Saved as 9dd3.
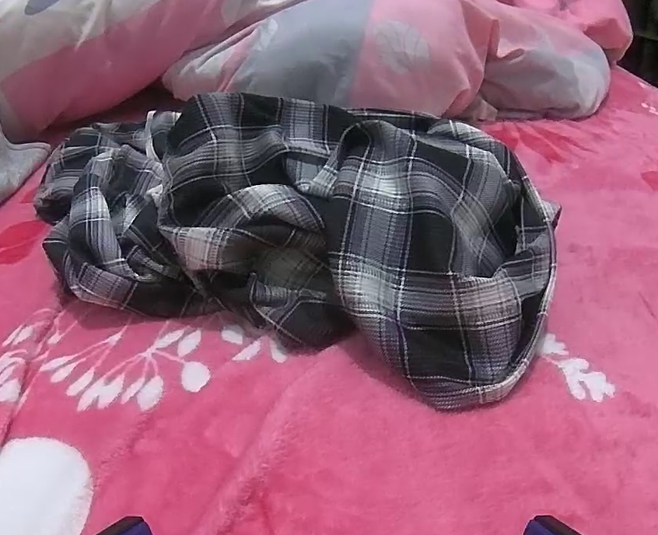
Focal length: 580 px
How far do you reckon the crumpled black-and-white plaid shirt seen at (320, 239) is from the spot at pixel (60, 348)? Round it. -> ~16 cm
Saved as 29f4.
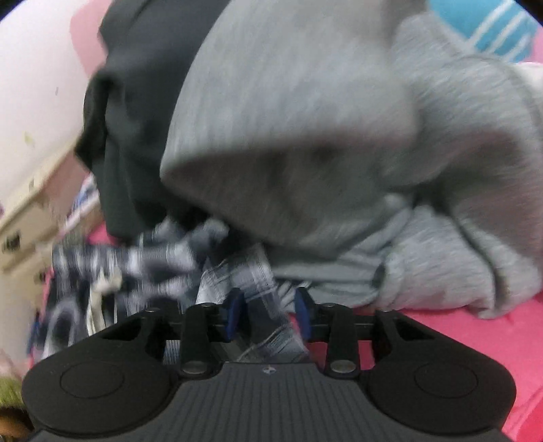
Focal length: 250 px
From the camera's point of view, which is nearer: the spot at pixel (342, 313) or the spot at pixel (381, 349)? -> the spot at pixel (381, 349)
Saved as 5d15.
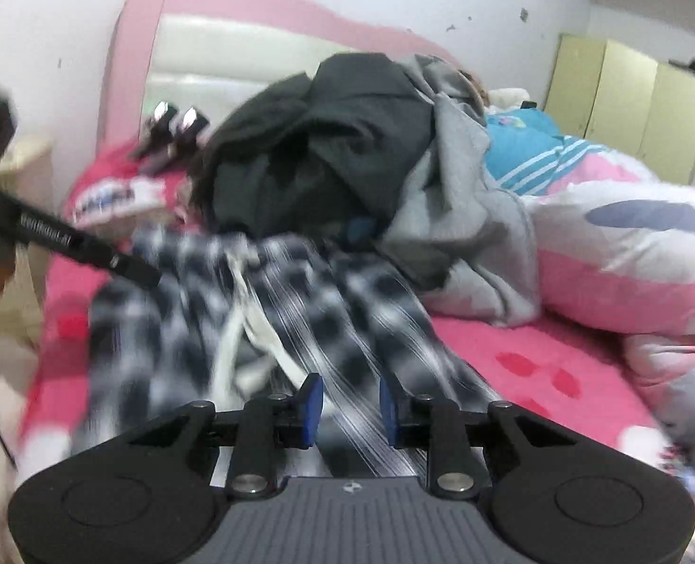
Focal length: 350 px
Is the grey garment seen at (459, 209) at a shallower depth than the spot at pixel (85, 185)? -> yep
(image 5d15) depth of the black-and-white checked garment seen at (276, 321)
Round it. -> ~29 cm
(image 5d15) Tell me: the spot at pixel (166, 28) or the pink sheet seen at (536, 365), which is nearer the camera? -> the pink sheet seen at (536, 365)
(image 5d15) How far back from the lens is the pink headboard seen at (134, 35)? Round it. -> ~65 cm
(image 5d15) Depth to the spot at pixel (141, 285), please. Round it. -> ~20 cm
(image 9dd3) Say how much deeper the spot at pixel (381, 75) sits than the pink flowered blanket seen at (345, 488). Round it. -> ~32 cm
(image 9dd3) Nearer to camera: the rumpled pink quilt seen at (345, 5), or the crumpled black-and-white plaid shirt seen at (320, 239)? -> the crumpled black-and-white plaid shirt
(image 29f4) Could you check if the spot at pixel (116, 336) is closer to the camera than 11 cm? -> yep
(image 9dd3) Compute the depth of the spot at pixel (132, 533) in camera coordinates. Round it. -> ~11 cm
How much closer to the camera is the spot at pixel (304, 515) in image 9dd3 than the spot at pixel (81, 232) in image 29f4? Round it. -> 10 cm
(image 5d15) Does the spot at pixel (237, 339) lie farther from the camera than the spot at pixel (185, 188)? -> nope
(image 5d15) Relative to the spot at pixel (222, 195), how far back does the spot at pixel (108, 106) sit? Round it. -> ~32 cm
